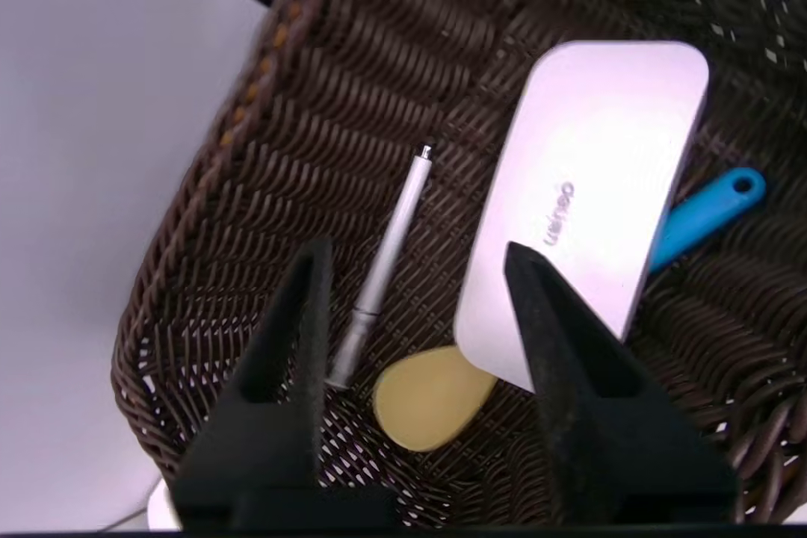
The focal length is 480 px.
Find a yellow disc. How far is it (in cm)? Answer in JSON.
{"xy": [429, 397], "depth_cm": 21.8}
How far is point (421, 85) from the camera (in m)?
0.213
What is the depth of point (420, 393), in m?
0.219
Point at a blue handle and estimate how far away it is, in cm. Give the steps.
Location: (709, 213)
Opposite edges: (689, 198), (712, 233)
Size in pixels = √((712 - 689)² + (233 - 198)²) = 42 px
Real size ≈ 1.5 cm
Depth = focal length · real size / size in pixels = 480 · 1.5 / 42 = 17.1 cm
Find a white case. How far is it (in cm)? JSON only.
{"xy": [586, 195], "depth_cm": 16.5}
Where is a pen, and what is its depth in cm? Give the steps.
Location: (384, 262)
Opposite edges: (335, 388), (429, 147)
Size in pixels = √((429 - 335)² + (388 - 147)²) = 259 px
Real size ≈ 13.9 cm
Depth = focal length · real size / size in pixels = 480 · 13.9 / 259 = 25.8 cm
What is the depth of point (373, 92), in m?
0.201
